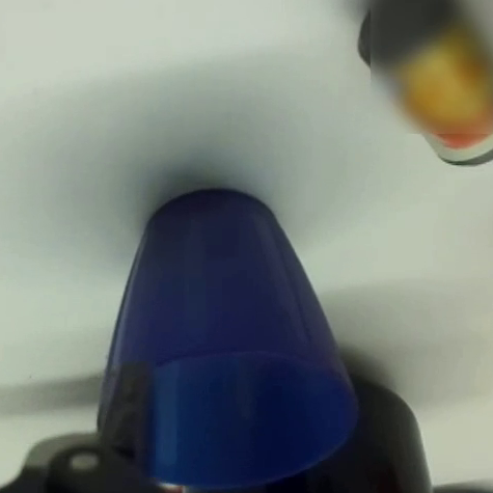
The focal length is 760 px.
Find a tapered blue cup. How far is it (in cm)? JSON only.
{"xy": [221, 319], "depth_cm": 20.8}
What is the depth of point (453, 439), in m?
0.406
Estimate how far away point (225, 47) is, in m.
0.220
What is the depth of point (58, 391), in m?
0.352
